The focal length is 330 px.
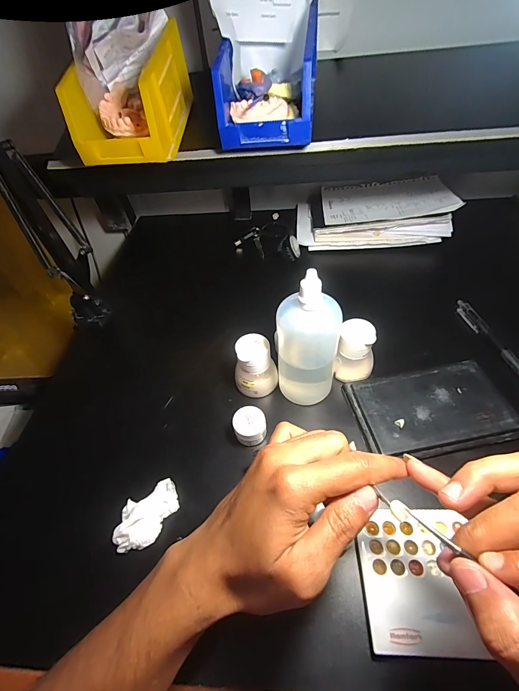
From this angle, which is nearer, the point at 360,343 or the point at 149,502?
the point at 149,502

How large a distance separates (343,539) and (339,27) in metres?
0.62

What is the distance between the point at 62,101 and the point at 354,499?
451 mm

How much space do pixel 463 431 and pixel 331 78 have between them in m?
0.54

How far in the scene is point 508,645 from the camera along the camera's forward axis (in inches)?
5.06

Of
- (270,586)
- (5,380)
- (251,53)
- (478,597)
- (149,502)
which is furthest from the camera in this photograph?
(5,380)

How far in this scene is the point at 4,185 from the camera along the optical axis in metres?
0.33

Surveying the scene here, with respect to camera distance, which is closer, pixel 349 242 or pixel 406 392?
pixel 406 392

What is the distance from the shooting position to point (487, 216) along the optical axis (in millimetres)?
681

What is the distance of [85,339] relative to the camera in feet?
1.54

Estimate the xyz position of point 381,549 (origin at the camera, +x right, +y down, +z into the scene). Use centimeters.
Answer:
(9.8, 16.5, 26.4)

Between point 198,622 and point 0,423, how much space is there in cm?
59.0

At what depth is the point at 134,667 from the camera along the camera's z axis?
0.18 metres

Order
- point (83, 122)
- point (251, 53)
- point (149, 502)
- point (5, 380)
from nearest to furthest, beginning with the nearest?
point (149, 502), point (83, 122), point (251, 53), point (5, 380)

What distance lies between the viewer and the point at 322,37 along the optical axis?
1.560 feet

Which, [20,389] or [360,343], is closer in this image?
[360,343]

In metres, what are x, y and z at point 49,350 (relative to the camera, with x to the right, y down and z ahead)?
(-0.376, 0.010, 0.583)

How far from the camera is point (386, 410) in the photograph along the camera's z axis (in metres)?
0.34

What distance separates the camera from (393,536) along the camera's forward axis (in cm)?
27.0

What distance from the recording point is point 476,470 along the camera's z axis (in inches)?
6.56

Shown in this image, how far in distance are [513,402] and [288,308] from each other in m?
0.26

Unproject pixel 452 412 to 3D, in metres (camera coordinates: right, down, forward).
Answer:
(0.195, 0.069, 0.334)

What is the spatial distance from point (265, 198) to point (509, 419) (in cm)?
55.2
